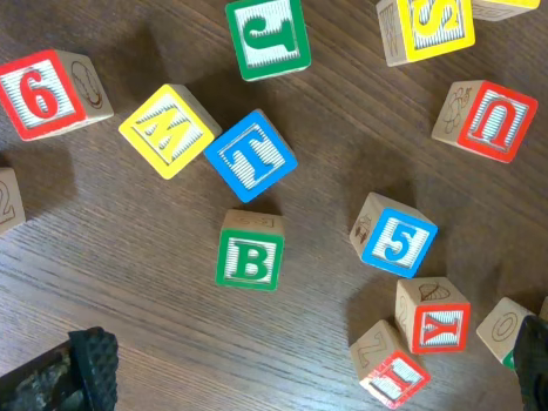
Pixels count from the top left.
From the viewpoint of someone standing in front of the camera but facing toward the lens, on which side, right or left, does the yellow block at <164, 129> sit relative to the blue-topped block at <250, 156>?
right
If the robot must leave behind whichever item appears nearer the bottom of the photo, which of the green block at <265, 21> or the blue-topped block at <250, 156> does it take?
the green block
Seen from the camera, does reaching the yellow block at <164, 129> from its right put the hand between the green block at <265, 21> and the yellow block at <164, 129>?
yes
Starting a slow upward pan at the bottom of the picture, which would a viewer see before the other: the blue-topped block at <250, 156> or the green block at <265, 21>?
the blue-topped block
